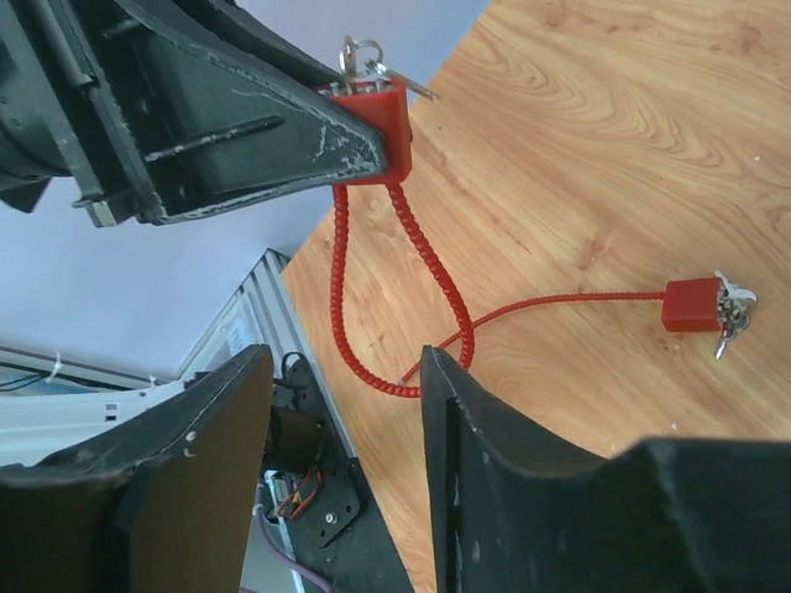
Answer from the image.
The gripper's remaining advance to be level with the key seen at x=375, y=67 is 8.0 centimetres.
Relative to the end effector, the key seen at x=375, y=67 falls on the right.
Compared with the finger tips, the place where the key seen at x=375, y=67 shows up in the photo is higher.
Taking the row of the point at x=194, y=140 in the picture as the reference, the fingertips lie below it.
